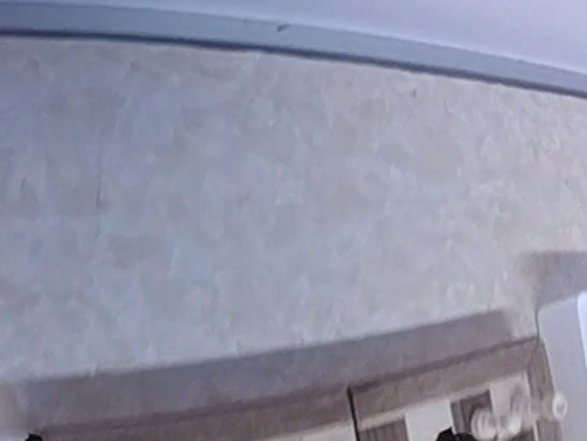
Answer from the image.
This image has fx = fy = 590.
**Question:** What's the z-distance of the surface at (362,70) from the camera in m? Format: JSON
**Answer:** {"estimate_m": 0.373}

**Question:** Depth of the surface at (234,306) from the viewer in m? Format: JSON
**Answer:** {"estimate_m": 0.286}

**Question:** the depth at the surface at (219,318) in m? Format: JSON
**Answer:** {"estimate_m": 0.281}

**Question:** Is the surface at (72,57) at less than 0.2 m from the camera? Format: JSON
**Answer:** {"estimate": false}

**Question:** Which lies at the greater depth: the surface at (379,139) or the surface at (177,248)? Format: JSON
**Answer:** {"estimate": "surface at (379,139)"}

